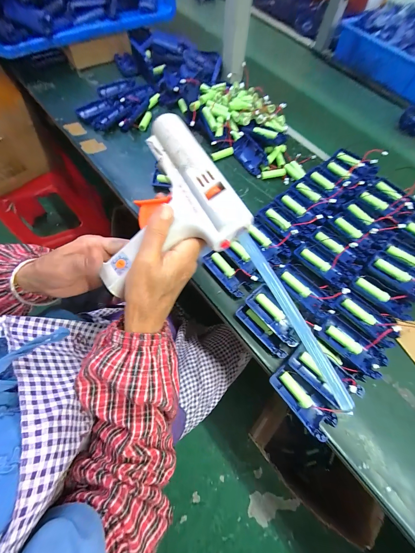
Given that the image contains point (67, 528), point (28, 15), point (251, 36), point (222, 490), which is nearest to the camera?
point (67, 528)

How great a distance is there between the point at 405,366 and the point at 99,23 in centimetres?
96.4

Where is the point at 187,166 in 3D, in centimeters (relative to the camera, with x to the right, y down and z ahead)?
(-1.9, -11.2, 23.4)

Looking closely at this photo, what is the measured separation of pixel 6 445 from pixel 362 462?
0.371 metres

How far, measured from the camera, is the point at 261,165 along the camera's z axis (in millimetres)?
458

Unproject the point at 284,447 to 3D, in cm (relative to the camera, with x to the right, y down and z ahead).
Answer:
(29.8, 65.6, 82.2)

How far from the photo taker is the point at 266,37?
84.5 centimetres

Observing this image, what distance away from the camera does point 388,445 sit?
27.2 centimetres

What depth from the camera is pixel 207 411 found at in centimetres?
47.3

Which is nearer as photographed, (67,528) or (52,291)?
(67,528)

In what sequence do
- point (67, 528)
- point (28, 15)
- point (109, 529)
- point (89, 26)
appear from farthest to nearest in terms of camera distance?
point (89, 26) → point (28, 15) → point (109, 529) → point (67, 528)

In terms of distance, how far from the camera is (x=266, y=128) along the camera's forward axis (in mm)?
467

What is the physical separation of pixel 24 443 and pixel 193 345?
14.25 inches

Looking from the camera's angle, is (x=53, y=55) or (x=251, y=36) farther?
(x=251, y=36)

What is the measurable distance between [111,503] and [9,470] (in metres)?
0.091

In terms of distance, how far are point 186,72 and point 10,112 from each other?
0.505 metres

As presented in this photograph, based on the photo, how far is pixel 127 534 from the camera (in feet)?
0.623

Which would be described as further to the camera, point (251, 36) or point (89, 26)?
point (251, 36)

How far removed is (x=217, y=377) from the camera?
0.471 m

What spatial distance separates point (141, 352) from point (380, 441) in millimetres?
329

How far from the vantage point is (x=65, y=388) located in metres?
0.230

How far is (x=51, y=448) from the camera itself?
184 mm

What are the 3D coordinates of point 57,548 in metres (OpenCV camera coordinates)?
(-0.101, 0.187, 0.157)
